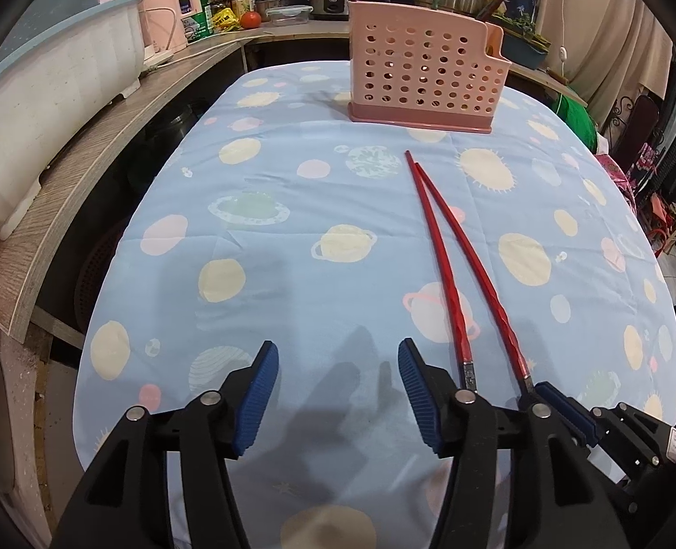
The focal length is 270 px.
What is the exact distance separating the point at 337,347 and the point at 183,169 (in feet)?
0.79

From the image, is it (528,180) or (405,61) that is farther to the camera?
(528,180)

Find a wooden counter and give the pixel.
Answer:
[93, 163]

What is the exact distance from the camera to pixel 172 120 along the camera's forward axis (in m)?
0.43

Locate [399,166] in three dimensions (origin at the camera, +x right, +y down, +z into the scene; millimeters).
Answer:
(56, -98, 231)

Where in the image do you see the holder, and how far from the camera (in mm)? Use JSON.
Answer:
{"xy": [425, 70], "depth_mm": 214}

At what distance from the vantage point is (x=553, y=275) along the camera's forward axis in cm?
17.4

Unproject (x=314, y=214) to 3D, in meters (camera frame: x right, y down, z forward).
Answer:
(-0.018, -0.046, 0.202)

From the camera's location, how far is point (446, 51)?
18.8 cm

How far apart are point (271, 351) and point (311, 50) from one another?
32.46 inches

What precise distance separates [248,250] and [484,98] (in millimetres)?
307

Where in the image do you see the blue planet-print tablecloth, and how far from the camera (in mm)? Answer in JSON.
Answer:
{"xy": [248, 207], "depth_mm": 208}

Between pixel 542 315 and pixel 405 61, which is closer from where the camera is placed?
pixel 542 315

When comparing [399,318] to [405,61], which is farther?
[405,61]

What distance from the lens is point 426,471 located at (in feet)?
0.38

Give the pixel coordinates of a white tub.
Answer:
[48, 97]

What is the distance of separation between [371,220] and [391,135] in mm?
126

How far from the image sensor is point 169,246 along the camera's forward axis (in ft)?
0.62

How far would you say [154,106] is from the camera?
22.6 centimetres

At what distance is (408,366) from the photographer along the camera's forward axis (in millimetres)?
107

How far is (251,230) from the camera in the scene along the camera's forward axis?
196 mm
